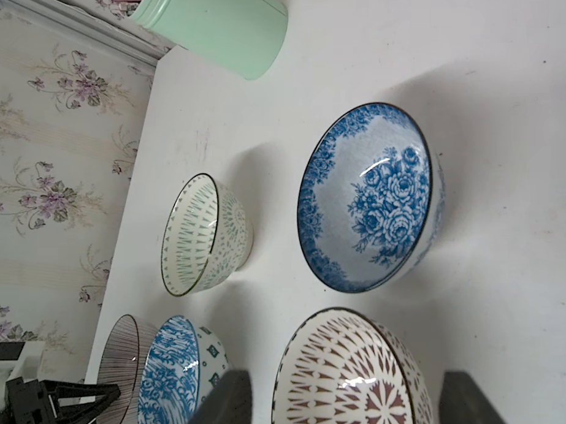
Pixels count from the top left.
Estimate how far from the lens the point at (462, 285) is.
24.9 cm.

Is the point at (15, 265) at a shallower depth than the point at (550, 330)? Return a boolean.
False

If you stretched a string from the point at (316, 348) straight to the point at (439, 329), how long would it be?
8.0 cm.

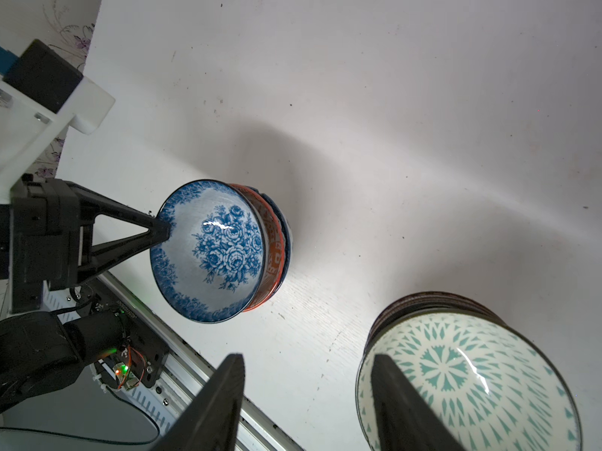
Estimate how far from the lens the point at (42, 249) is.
15.1 cm.

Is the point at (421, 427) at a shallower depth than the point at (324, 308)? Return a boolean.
True

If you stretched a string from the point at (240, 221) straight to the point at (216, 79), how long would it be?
19.7 cm.

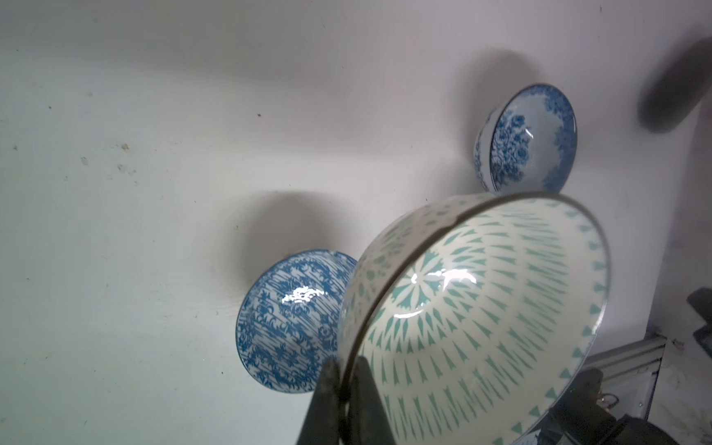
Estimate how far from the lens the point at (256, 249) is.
25.2 cm.

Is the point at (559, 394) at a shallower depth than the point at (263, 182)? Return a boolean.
True

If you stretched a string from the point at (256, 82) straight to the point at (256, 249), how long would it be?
13.6 cm.

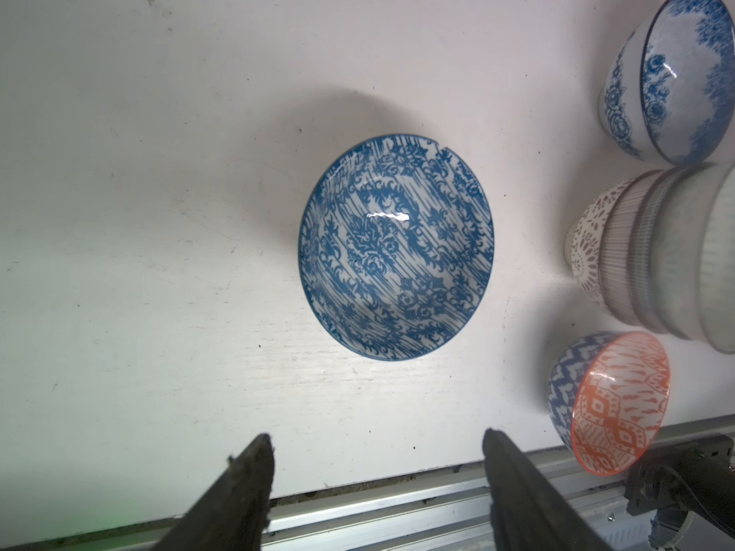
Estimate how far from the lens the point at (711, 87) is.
24.3 cm.

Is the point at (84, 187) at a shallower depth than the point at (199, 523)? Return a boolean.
False

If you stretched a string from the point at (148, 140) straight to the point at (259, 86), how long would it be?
6.9 cm.

